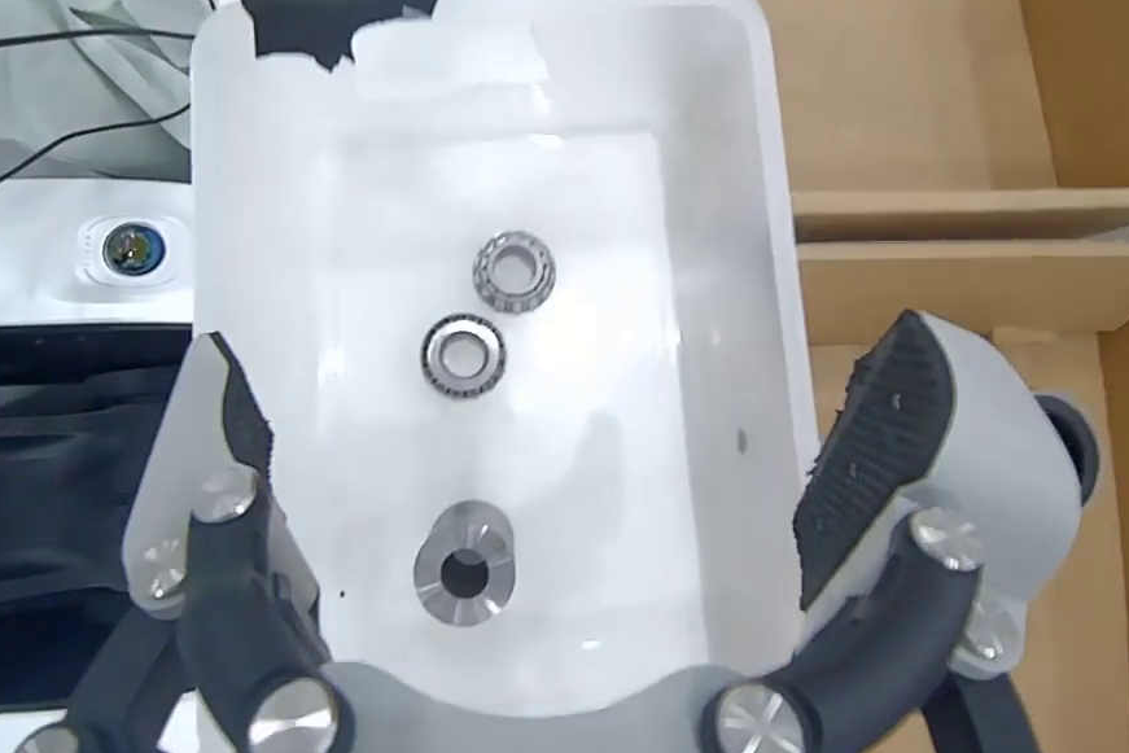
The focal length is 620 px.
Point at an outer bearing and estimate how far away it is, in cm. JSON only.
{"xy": [516, 271], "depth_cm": 29.2}
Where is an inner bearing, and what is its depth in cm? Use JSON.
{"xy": [464, 353], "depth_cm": 28.9}
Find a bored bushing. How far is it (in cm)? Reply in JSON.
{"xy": [464, 572], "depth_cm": 23.0}
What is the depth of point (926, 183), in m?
0.310
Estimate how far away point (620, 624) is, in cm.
27.8
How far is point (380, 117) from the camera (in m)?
0.285
